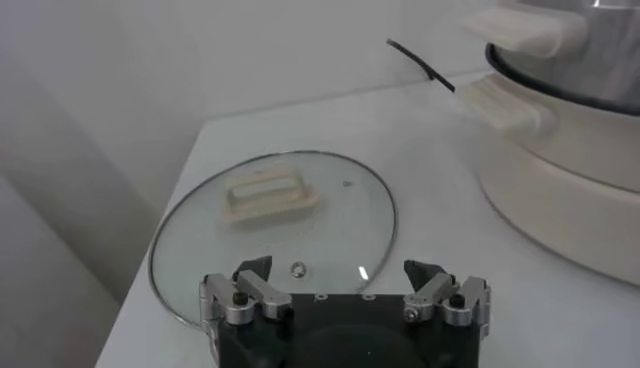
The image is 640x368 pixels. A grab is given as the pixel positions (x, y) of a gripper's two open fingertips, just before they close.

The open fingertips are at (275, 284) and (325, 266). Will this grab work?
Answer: Yes

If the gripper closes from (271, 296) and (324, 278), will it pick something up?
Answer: No

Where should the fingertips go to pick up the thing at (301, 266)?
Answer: [[295, 288], [303, 260]]

